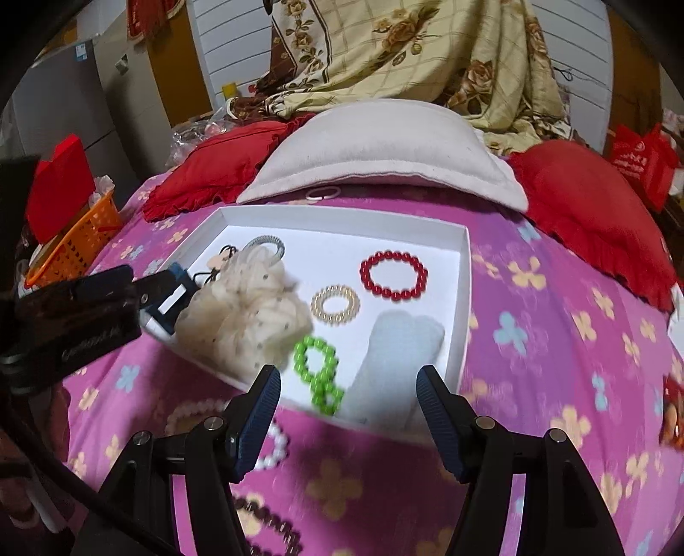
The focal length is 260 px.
<question>need distance the cream scrunchie at (244, 317) to the pink flowered bedspread at (556, 325)
Report lengths in inches.</question>
<answer>11.2</answer>
<question>Depth check: which is nearer the camera, the spot at pixel (150, 353) or the white tray at (464, 300)?</question>
<answer>white tray at (464, 300)</answer>
<question>How far off is the spot at pixel (163, 415) from whoever took this picture? Report lengths in inches.</question>
<answer>7.4</answer>
